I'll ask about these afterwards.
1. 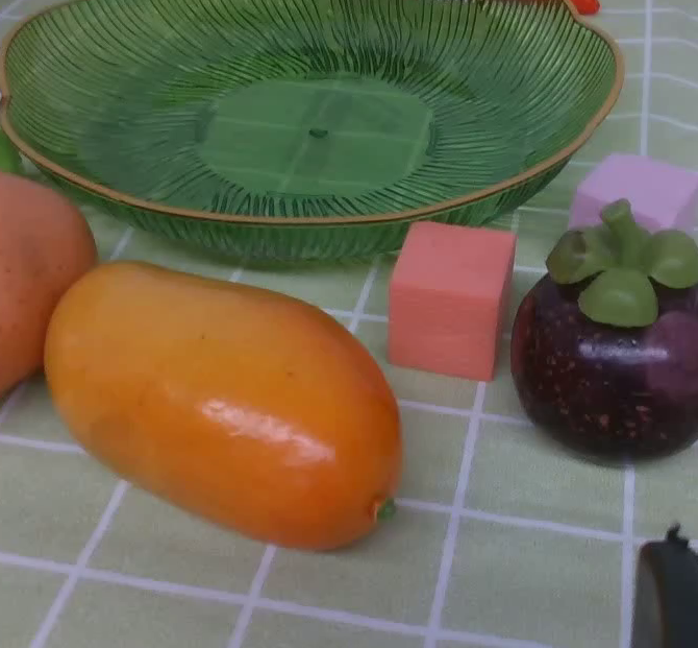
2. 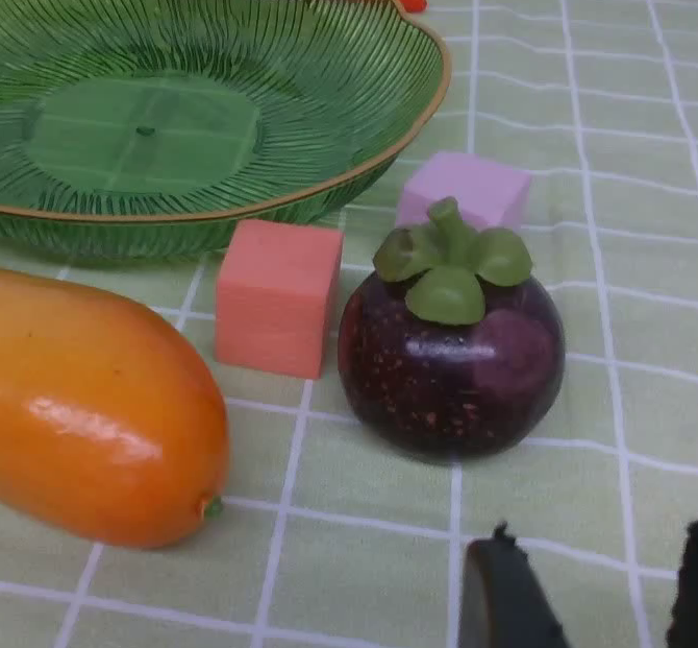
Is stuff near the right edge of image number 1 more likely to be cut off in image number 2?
no
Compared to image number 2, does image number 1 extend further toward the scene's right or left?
left
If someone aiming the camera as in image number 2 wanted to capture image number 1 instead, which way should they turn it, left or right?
left
